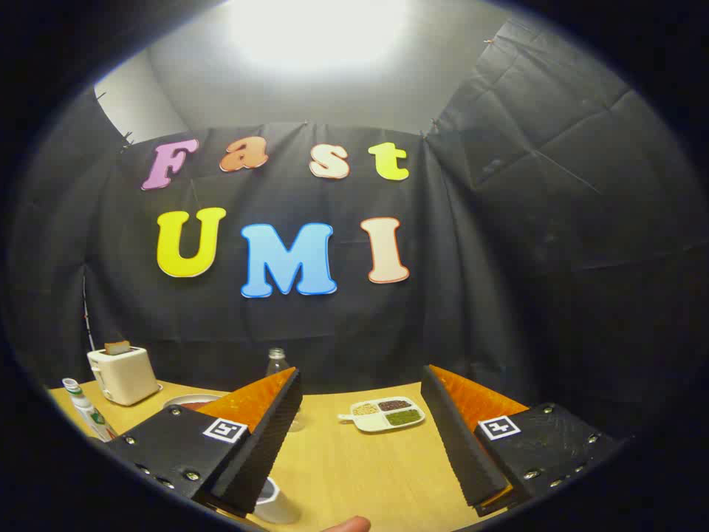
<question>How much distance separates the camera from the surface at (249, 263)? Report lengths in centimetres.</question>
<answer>67.4</answer>
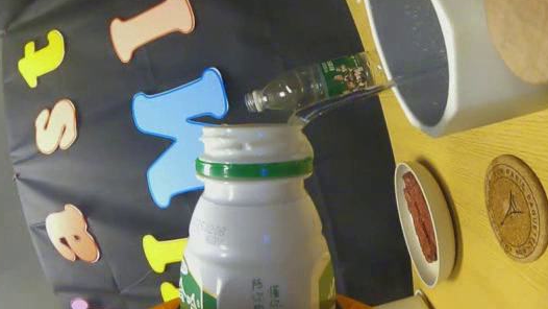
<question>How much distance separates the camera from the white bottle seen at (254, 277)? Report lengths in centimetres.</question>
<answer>9.3</answer>
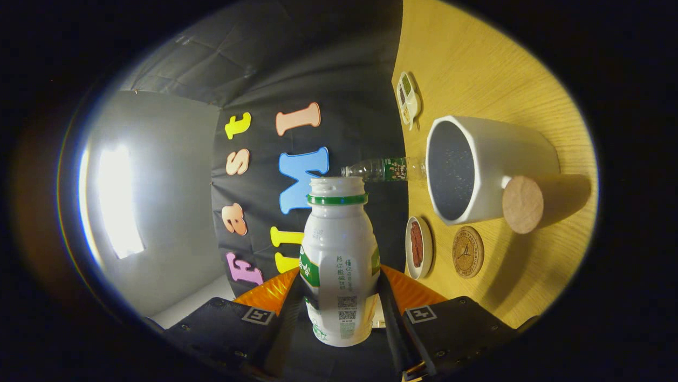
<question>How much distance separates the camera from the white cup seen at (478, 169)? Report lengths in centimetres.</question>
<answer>6.2</answer>
